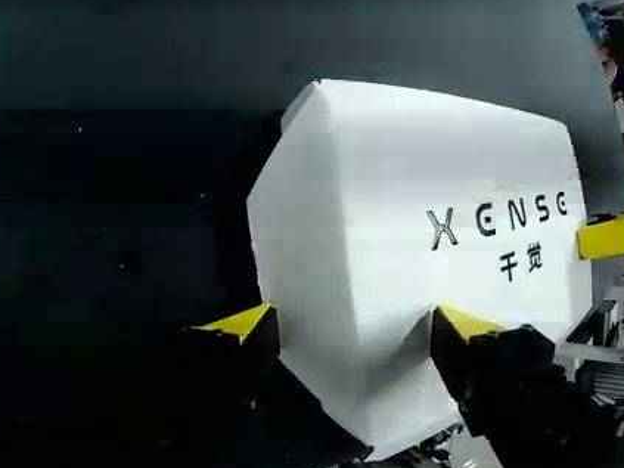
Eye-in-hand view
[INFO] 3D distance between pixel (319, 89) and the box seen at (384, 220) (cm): 5.1
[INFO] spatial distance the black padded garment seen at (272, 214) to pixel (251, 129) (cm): no black padded garment visible
